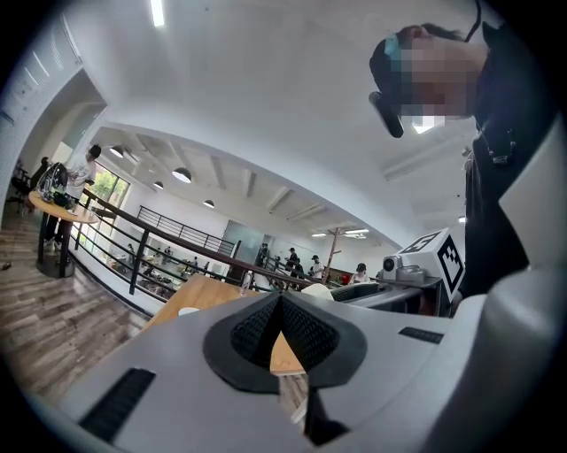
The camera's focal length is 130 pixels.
**Question:** Depth reading at the spot at (275, 277)?
[a] 0.87 metres
[b] 1.53 metres
[c] 2.68 metres
**Answer:** [b] 1.53 metres

**Question:** What's the z-distance of the spot at (264, 106) from the camera?
[a] 2.70 metres
[b] 1.80 metres
**Answer:** [b] 1.80 metres

**Question:** Need to know how much deeper the spot at (178, 231) is than the spot at (319, 127).
[a] 2.01 metres
[b] 4.06 metres
[c] 5.78 metres
[d] 2.86 metres
**Answer:** [b] 4.06 metres

